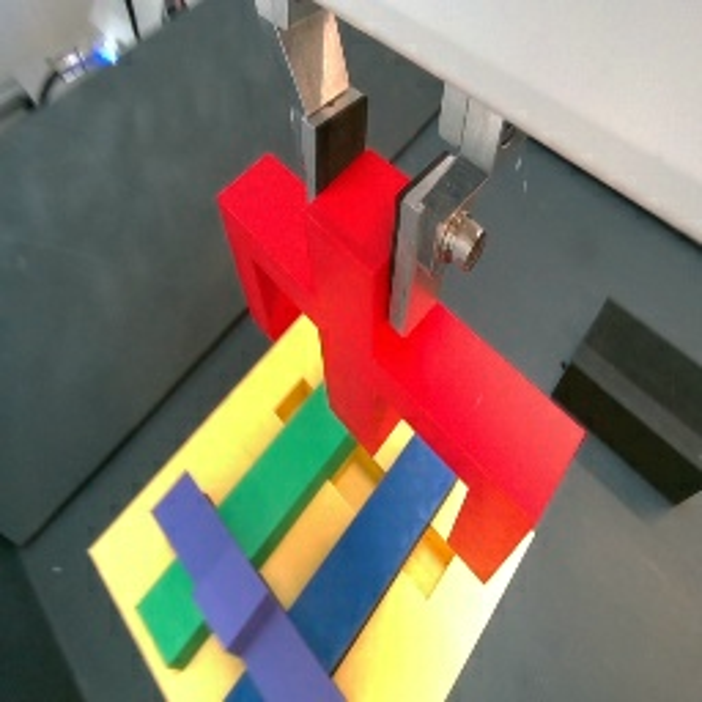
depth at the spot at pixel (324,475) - 32 centimetres
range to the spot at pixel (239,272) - 23 centimetres
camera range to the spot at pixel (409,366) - 15 centimetres
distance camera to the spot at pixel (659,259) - 47 centimetres
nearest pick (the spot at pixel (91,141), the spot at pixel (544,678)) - the spot at pixel (544,678)
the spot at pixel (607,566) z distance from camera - 35 centimetres
